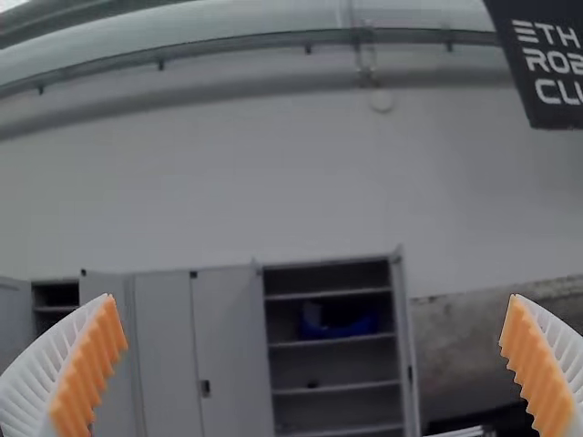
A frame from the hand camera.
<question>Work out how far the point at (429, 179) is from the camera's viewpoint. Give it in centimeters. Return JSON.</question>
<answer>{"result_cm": 409.6}</answer>
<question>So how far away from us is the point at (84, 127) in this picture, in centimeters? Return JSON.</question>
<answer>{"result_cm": 421.7}</answer>
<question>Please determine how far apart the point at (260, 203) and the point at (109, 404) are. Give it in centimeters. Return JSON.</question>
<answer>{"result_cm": 201.5}</answer>
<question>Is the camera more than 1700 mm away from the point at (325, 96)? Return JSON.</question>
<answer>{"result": true}</answer>
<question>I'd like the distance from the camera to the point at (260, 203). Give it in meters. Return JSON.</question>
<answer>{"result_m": 4.012}</answer>
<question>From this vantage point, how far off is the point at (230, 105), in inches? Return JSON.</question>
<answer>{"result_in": 166.5}</answer>
